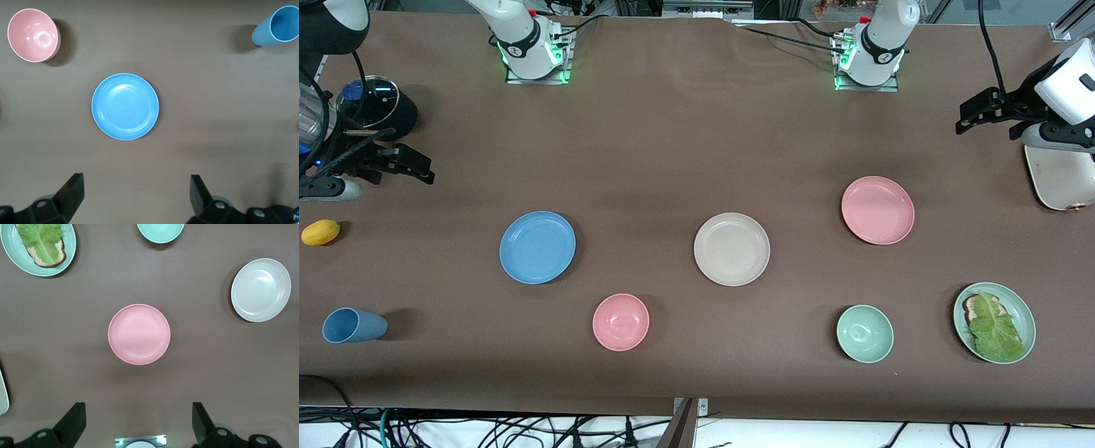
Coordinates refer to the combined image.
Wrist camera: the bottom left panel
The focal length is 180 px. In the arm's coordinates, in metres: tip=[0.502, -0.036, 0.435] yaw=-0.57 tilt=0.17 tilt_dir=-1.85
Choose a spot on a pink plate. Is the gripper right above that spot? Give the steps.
Pink plate: at (139, 334)
Going straight down, the gripper lands at: (140, 324)
Gap right in the image: about -0.006 m
Gap up in the image: about -0.033 m
Image right, in the arm's axes = (cos(yaw), sin(yaw)) = (cos(-0.57), sin(-0.57)) = (0.842, -0.540)
Image up, in the arm's axes = (-sin(yaw), cos(yaw)) = (0.540, 0.842)
Move = gap right * image right + gap up * image up = -0.006 * (0.842, -0.540) + (-0.033) * (0.540, 0.842) = (-0.023, -0.025) m
New position = tip + move = (0.502, -0.036) + (-0.023, -0.025) = (0.479, -0.061) m
Distance to move = sqrt((-0.023)^2 + (-0.025)^2) = 0.034 m
Lined up (within 0.02 m)? 0.034 >= 0.02, so no
